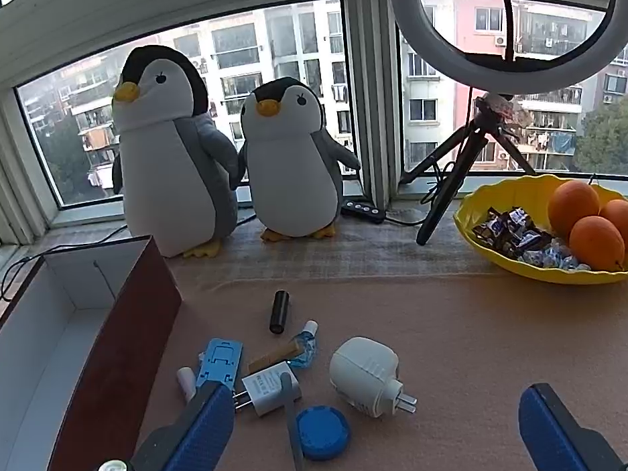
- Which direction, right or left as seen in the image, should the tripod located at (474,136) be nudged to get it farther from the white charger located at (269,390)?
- right
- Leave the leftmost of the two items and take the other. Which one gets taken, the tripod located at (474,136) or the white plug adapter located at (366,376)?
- the tripod
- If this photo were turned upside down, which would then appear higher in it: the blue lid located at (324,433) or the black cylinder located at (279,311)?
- the blue lid
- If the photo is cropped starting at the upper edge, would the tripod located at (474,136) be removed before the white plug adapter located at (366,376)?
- yes
